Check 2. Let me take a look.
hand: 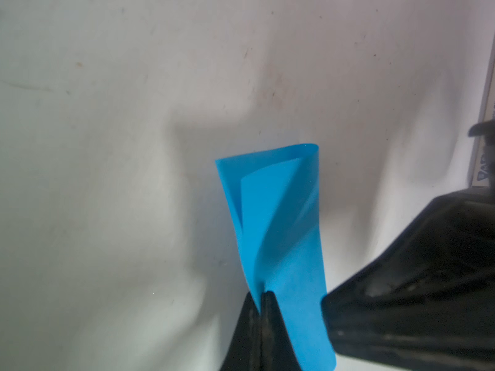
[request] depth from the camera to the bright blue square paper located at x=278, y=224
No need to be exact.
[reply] 10 cm
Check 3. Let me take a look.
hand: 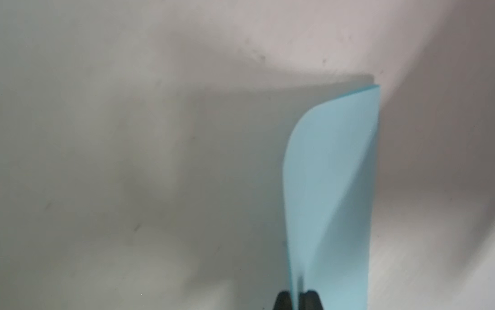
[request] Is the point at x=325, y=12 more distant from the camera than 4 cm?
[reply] Yep
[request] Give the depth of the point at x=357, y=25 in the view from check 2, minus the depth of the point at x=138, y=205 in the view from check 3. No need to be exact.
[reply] 2 cm
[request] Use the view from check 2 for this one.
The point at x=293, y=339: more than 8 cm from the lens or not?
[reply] Yep
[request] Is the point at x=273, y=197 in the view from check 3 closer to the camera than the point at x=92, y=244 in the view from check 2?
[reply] Nope
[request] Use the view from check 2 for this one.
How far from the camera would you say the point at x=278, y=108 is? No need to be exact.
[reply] 10 cm
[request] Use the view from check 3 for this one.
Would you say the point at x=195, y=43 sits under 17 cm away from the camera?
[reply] Yep
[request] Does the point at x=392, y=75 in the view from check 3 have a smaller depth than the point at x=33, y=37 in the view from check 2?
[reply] Nope
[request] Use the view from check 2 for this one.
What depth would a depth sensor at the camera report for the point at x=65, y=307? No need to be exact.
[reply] 8 cm
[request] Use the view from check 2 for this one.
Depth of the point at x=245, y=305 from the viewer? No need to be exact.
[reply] 8 cm
